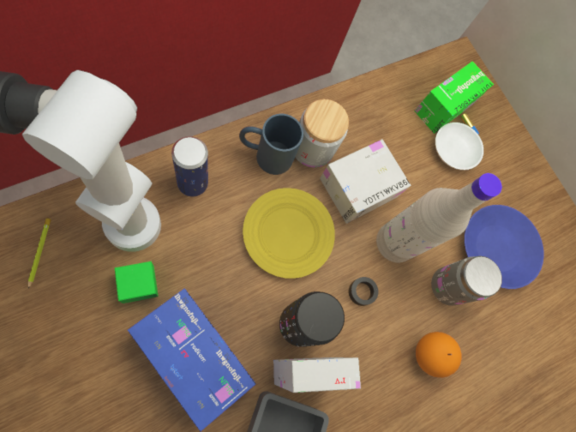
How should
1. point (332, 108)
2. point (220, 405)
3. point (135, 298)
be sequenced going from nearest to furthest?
point (220, 405) → point (135, 298) → point (332, 108)

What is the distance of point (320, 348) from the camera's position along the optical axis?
2.519ft

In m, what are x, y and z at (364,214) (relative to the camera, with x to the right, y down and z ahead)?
(0.142, -0.002, 0.850)

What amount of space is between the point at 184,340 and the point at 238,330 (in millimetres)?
106

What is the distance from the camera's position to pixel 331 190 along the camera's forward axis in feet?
2.73

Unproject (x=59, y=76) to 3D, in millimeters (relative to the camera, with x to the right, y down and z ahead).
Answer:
(-518, -316, 1055)

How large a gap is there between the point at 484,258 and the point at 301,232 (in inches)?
11.99

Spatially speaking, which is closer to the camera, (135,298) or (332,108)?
(135,298)

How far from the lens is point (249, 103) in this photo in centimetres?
159.4

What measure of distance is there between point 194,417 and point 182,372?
0.06m

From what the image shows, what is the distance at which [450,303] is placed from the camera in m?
0.80

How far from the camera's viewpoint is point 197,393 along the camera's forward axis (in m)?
0.66

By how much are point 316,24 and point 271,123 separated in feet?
2.31

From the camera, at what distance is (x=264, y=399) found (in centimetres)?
68.2

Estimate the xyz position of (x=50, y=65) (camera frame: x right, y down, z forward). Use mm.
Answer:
(-516, -327, 1010)

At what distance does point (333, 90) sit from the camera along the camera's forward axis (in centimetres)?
91.6

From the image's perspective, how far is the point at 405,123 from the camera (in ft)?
3.02

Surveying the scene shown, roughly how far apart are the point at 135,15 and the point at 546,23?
0.81 meters

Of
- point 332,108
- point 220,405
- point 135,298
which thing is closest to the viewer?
point 220,405

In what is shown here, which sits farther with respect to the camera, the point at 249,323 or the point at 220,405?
the point at 249,323

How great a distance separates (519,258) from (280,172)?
47.9 centimetres

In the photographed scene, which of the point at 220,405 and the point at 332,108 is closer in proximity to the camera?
the point at 220,405

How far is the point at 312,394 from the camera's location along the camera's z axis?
29.32 inches
